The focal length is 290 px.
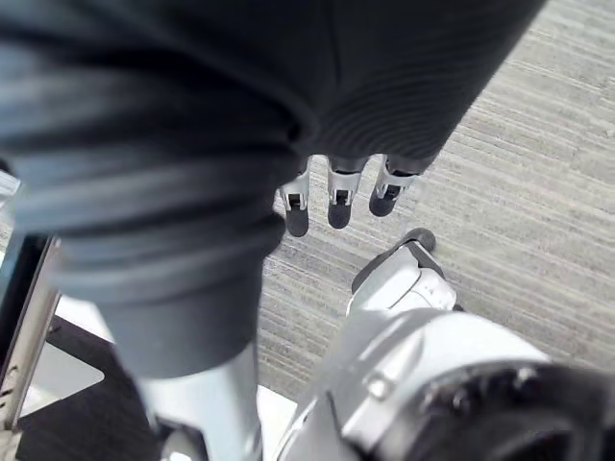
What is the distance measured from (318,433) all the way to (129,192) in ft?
0.380

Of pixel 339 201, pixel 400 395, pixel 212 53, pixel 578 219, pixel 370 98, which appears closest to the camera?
pixel 212 53

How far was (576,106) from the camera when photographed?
49.3 centimetres

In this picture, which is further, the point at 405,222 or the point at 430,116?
the point at 405,222

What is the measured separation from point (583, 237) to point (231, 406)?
0.664 m

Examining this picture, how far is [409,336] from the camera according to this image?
5.24 inches

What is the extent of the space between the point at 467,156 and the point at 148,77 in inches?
23.62

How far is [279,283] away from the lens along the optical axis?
622 millimetres

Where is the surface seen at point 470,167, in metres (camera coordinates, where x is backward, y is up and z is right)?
(-0.527, 0.138, 0.309)

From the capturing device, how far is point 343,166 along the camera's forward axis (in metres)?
0.139

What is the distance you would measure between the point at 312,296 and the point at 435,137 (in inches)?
20.92

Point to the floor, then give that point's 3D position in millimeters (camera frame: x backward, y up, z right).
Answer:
(538, 173), at (-507, 123, 419)

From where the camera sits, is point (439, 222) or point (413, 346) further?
point (439, 222)

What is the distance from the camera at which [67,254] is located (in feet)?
0.162

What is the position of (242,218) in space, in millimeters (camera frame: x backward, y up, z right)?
(-57, 5, -11)

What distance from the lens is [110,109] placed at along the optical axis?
4.2 cm

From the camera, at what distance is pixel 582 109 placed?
492 mm

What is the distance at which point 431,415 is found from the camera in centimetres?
9.9
